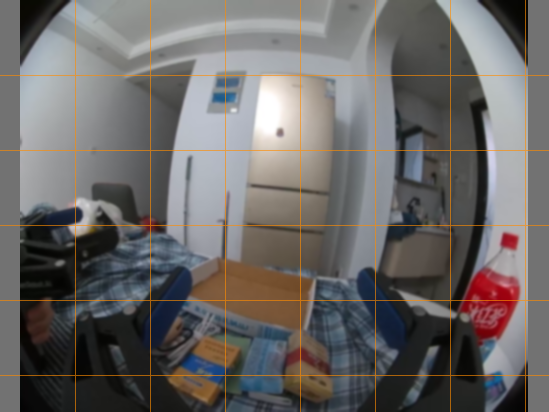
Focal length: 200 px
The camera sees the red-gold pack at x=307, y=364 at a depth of 16 cm.
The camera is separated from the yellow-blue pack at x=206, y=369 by 15 cm.
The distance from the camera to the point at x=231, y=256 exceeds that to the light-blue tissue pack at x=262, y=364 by 164 cm.
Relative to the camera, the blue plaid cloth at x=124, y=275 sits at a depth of 31 cm.
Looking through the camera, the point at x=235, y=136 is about 167 cm away.
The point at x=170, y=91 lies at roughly 242 cm from the camera.
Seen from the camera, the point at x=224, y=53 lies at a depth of 158 cm.
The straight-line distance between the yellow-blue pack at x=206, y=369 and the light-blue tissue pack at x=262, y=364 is 6 cm.
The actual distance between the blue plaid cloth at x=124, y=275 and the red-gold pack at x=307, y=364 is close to 38 cm.
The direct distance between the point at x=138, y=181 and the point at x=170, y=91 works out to 159 cm.
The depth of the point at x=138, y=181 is 257 cm.
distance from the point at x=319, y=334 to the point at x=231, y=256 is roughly 161 cm
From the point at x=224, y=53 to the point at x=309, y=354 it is 245 cm.
